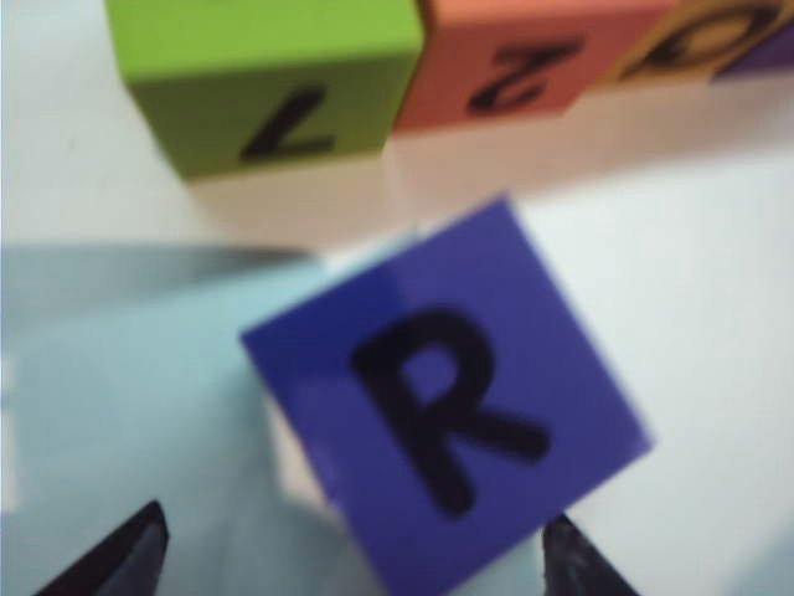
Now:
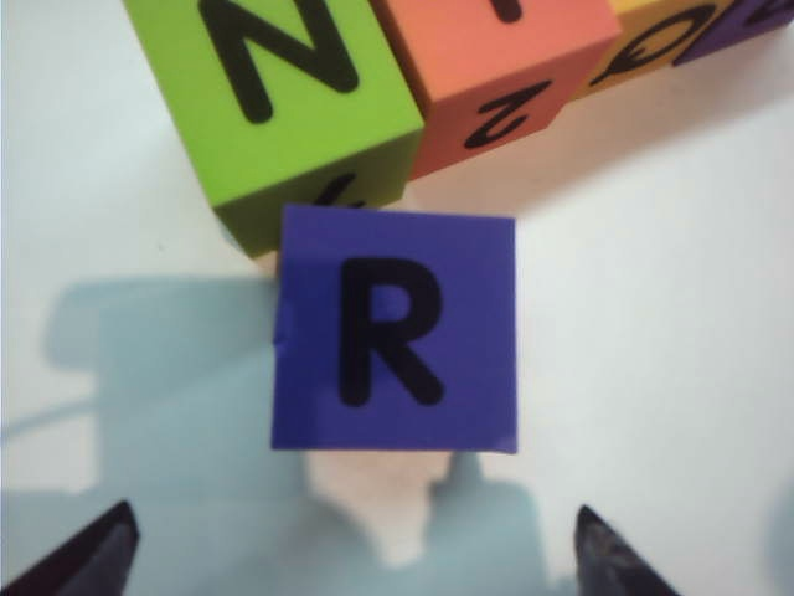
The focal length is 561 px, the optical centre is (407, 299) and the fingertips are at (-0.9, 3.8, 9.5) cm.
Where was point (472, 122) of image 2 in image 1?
[482, 71]
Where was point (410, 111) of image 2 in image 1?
[408, 18]
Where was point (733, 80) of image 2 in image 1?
[771, 114]
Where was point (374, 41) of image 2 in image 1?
out of view
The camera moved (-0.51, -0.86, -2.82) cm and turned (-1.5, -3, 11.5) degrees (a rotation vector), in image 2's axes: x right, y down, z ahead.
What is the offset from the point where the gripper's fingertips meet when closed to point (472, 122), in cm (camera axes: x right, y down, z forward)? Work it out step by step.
Match in image 1: (482, 71)
Lens distortion: small
Corrected for the turn = (482, 71) rotated by (1.5, 3, -11.5) degrees = (463, 39)
Disparity in y = 39 - 122 = -83 px
Pixels from centre = 39 - 299 = -260 px
Depth = (focal length * move down - pixels from centre * move ahead) / disparity = (561 * (-0.86) - (-260) * (-2.82)) / (-83) = (-482.46 - 733.2) / (-83) = -1215.66 / (-83) = 14.6 cm
Right of the camera = (x - centre x) * depth / focal length = (472 - 407) * 14.6 / 561 = 1.7 cm
Down from the camera = (y - centre y) * depth / focal length = (122 - 299) * 14.6 / 561 = -4.6 cm
Offset = (right, down, depth) - fingertips = (1.7, -4.6, 14.6) - (-0.9, 3.8, 9.5) = (2.6, -8.4, 5.1) cm
If I closed now, would that point be between the fingertips? no
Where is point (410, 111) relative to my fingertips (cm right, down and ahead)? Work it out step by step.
Match in image 1: (408, 18)
Lens distortion: small
Corrected for the turn = (408, 18) rotated by (1.5, 3, -11.5) degrees = (379, 2)
Disparity in y = 2 - 111 = -109 px
Pixels from centre = 2 - 299 = -297 px
Depth = (focal length * move down - pixels from centre * move ahead) / disparity = (561 * (-0.86) - (-297) * (-2.82)) / (-109) = (-482.46 - 837.54) / (-109) = -1320 / (-109) = 12.1 cm
Right of the camera = (x - centre x) * depth / focal length = (410 - 407) * 12.1 / 561 = 0.1 cm
Down from the camera = (y - centre y) * depth / focal length = (111 - 299) * 12.1 / 561 = -4.1 cm
Offset = (right, down, depth) - fingertips = (0.1, -4.1, 12.1) - (-0.9, 3.8, 9.5) = (1.0, -7.9, 2.6) cm
If I closed now, would that point be between the fingertips? no
